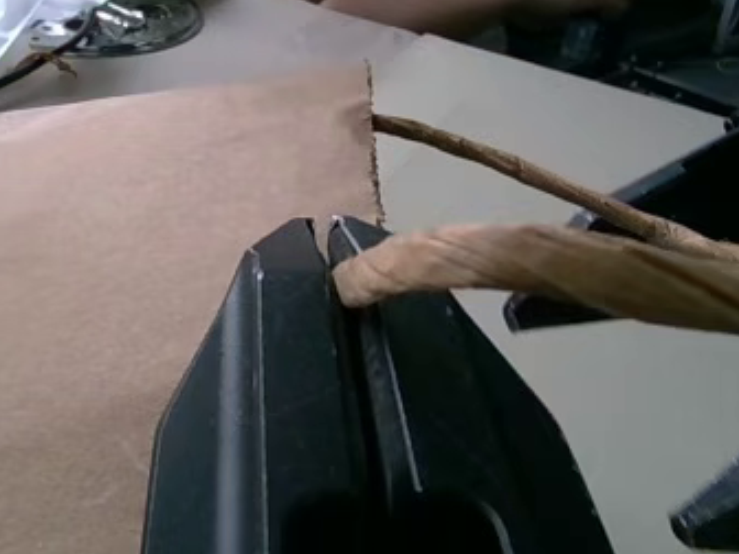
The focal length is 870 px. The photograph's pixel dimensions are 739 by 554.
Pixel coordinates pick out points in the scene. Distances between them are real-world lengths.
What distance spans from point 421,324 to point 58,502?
0.186ft

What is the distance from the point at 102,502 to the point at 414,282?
5.3 cm

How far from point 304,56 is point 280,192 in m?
0.512

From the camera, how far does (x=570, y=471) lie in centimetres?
6.7

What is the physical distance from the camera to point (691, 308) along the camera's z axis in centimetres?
6.9

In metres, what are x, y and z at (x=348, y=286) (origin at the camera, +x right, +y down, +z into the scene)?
(-0.002, 0.001, 0.075)

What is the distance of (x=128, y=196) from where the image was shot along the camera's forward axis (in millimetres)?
155

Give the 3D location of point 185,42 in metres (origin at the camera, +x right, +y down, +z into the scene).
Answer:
(-0.134, -0.171, 0.611)

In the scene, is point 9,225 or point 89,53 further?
point 89,53

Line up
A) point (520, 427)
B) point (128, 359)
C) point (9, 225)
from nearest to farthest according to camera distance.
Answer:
point (520, 427) < point (128, 359) < point (9, 225)

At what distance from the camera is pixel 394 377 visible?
6.8cm

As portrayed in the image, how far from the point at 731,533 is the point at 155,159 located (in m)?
0.116

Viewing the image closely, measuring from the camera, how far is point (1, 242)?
150 mm

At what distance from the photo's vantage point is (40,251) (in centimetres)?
14.6

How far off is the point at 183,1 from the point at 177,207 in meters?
0.592

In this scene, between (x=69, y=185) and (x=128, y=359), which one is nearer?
(x=128, y=359)

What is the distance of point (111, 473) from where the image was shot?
105mm

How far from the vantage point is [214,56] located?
599 mm

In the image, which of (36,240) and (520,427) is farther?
(36,240)

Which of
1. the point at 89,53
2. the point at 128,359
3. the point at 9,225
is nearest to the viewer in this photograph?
the point at 128,359

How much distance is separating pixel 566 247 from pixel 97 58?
54.3 cm

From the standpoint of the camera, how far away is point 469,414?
6.6 centimetres

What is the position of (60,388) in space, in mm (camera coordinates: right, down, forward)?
(-43, 16, 118)
